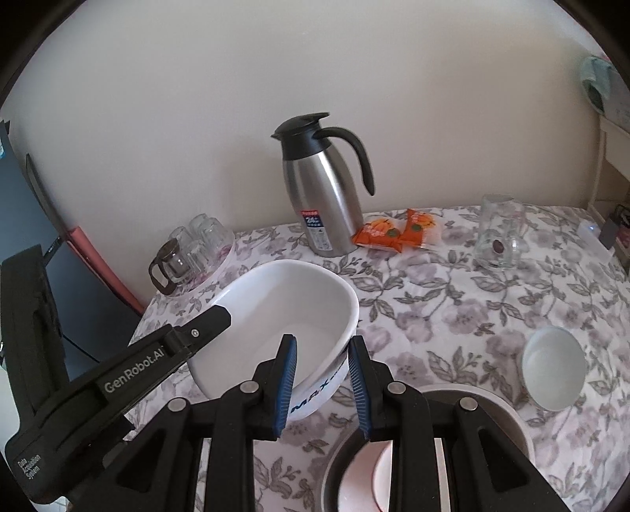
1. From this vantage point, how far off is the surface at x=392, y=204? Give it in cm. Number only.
54.4
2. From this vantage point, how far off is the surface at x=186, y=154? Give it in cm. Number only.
53.1
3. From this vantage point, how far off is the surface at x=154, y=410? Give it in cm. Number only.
35.7
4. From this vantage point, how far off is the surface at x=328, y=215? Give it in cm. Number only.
42.2
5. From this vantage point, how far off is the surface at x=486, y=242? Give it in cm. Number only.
32.5
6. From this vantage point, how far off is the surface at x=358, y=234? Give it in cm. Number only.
45.4
